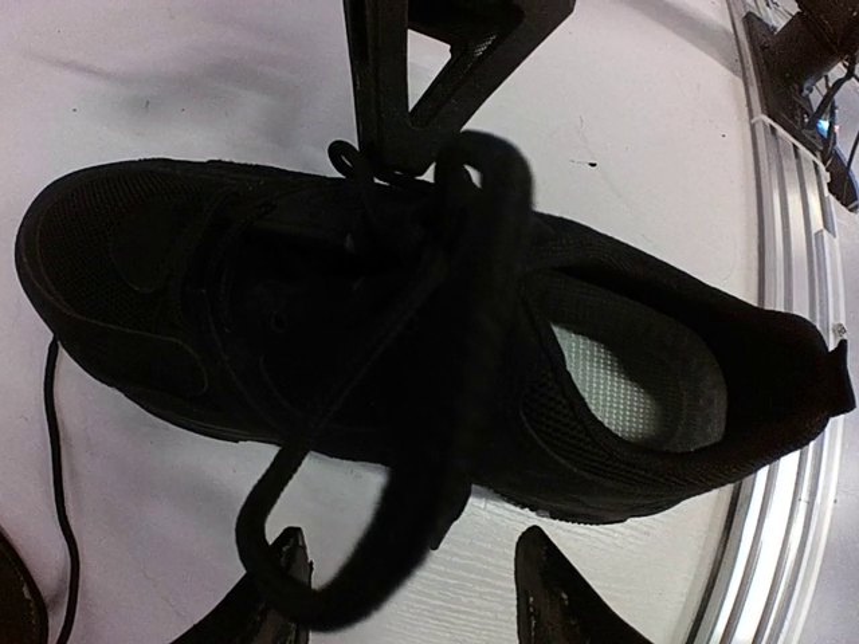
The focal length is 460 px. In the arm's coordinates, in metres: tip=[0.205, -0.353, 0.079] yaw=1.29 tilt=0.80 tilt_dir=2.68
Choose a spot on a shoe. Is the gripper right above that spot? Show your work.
Shoe: at (212, 289)
Spot straight below the gripper: (383, 513)
Gap right in the image ≈ -0.051 m
Gap up in the image ≈ 0.059 m
Image right, in the arm's axes = (cos(yaw), sin(yaw)) = (cos(1.29), sin(1.29)) = (0.277, 0.961)
Image up, in the arm's axes = (-sin(yaw), cos(yaw)) = (-0.961, 0.277)
Move = gap right · image right + gap up · image up = -0.051 · (0.277, 0.961) + 0.059 · (-0.961, 0.277) = (-0.071, -0.033) m
New position = tip + move = (0.205, -0.353) + (-0.071, -0.033) = (0.134, -0.386) m
Length of the move = √((-0.071)² + (-0.033)²) = 0.078 m
Lined up (within 0.02 m)? 0.078 ≥ 0.02, so no
